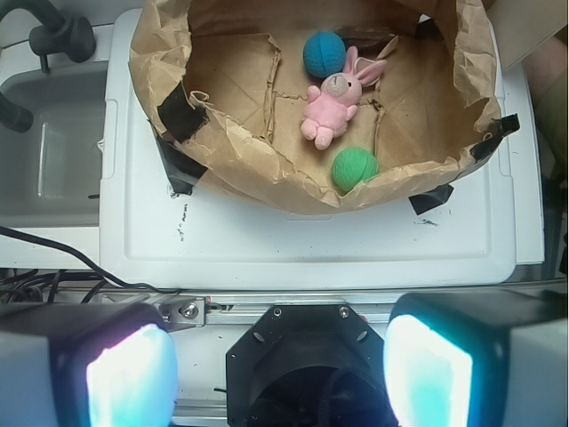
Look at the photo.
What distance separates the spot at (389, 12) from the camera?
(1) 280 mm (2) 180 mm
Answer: (1) 280 mm
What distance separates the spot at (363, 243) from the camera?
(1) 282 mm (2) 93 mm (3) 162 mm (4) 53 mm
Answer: (1) 282 mm
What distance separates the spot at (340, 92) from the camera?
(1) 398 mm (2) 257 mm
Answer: (2) 257 mm
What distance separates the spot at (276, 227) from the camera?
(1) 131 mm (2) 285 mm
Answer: (2) 285 mm
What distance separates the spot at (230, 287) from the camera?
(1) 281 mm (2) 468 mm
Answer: (1) 281 mm
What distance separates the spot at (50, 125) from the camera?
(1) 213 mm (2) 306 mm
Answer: (2) 306 mm
